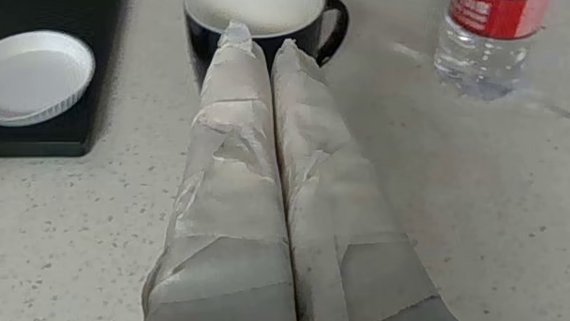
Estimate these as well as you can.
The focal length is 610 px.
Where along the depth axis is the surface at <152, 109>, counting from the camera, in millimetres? 440 mm.
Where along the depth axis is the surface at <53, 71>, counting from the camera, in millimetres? 455 mm.
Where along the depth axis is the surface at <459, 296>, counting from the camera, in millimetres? 358 mm.
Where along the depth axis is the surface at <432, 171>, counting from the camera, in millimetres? 418 mm.
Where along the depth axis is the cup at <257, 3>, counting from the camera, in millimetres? 440 mm.
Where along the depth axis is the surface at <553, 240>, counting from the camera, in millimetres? 388 mm.
